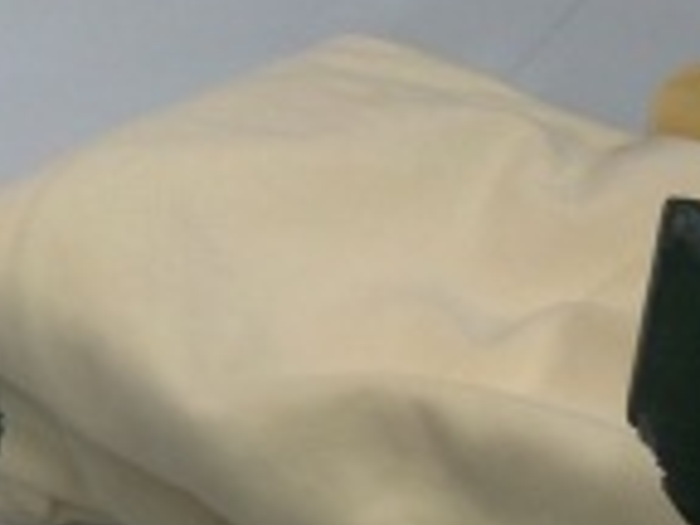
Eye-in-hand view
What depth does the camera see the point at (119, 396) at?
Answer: 15.9cm
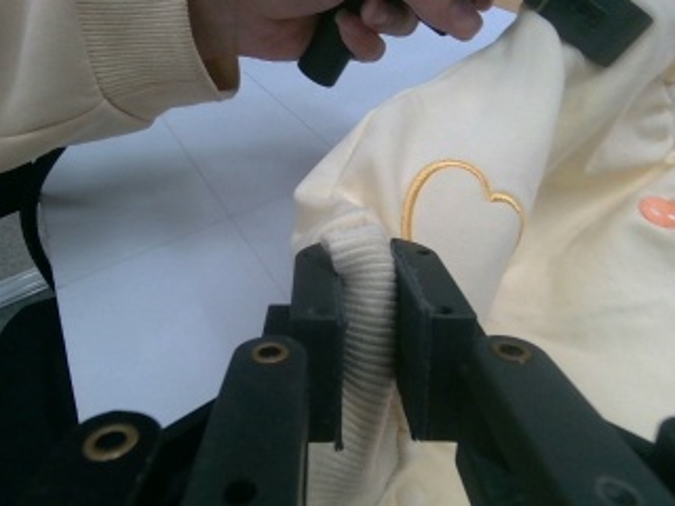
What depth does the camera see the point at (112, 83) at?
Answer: 21.9cm
